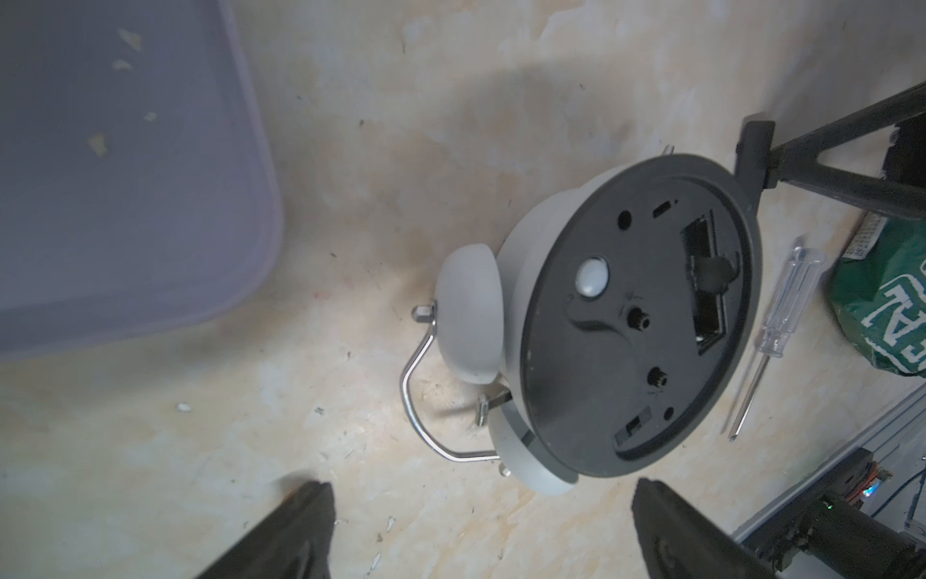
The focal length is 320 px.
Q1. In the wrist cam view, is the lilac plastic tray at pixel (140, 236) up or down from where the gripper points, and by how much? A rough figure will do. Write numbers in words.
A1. Six centimetres up

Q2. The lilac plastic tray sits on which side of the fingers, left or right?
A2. Left

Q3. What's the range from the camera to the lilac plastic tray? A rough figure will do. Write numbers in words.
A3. Ten centimetres

